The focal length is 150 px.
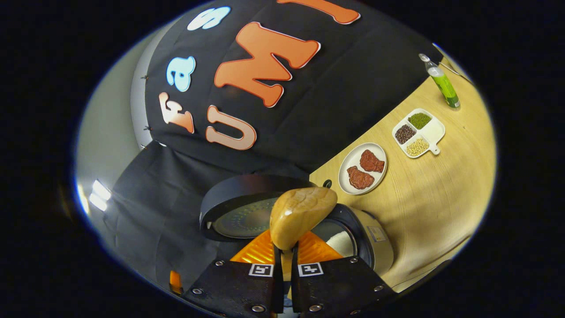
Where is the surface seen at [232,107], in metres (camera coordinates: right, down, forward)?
(-0.227, -0.276, 0.557)

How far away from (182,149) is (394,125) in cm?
117.4

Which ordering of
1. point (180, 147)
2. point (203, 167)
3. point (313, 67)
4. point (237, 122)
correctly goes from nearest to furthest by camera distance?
point (313, 67) < point (237, 122) < point (180, 147) < point (203, 167)

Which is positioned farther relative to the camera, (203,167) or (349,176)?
(203,167)

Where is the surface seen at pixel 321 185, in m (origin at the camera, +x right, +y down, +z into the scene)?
(0.180, 0.126, 0.658)

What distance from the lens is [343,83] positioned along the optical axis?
0.404 meters

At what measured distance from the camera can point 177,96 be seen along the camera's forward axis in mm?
515

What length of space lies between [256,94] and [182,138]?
0.612 meters

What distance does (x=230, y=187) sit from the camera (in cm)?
14.9

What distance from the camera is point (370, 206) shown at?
0.343 metres

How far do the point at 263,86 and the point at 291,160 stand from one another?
0.469m

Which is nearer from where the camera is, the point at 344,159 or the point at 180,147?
the point at 344,159

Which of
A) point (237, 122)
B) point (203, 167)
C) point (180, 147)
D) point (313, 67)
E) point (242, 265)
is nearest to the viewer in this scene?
point (242, 265)

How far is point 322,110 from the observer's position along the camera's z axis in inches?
20.45

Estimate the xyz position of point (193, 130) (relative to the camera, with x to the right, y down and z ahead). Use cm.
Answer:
(-51.5, -20.8, 68.0)

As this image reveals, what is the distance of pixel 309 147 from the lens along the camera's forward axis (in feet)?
2.279

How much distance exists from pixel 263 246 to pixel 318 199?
0.203 feet

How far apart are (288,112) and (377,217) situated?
0.531m

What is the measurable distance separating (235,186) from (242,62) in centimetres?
51.9

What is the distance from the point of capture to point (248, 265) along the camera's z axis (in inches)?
2.39

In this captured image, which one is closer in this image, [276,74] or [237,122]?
[276,74]

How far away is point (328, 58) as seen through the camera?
1.110ft

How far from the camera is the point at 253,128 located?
638 millimetres
